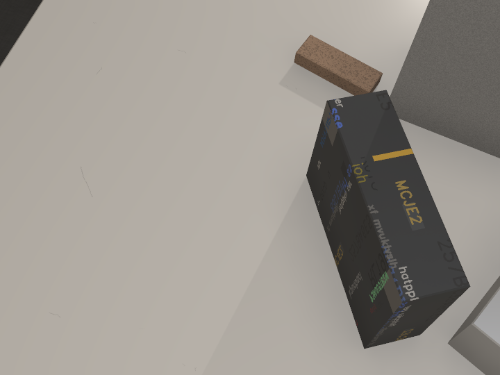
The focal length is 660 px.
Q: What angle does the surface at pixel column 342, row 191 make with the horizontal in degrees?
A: 90
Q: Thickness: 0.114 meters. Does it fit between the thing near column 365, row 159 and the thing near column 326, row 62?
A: No.
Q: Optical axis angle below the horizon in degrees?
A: 62
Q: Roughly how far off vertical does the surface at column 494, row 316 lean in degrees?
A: 90
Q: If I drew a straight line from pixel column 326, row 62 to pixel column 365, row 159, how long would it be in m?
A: 0.147
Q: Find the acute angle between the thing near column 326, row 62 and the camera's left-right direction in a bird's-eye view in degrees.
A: 33
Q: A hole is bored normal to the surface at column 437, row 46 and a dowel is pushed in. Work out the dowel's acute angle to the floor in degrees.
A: 0
